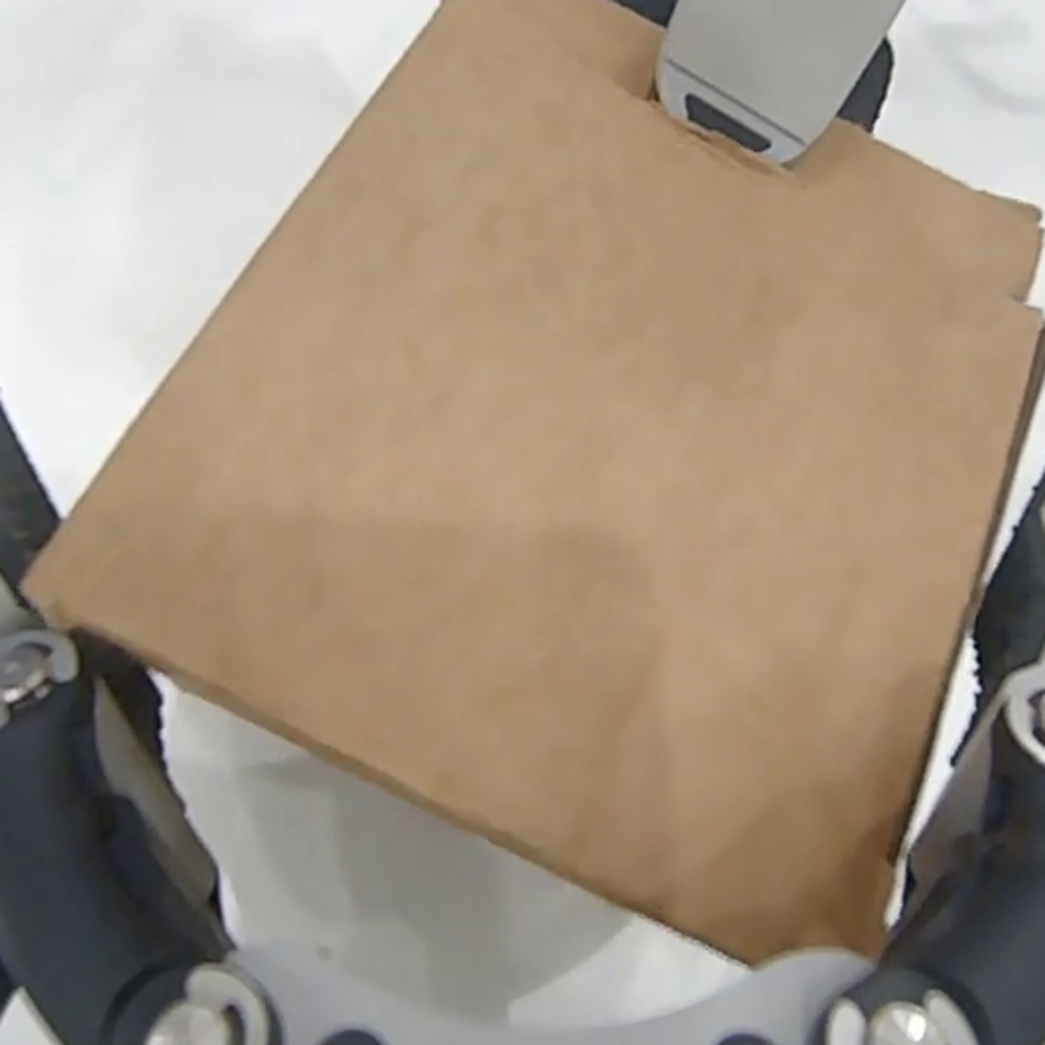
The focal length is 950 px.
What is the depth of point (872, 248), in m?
0.111
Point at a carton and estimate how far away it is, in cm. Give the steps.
Location: (575, 465)
Edge pixels: (249, 266), (962, 627)
Apparent size = sqrt((962 - 249)^2 + (627 - 266)^2) = 799 px
Real size: about 8.1 cm
Distance = focal length * real size / apparent size = 950 * 8.1 / 799 = 9.6 cm
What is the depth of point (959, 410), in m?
0.103
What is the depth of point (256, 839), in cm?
14.5
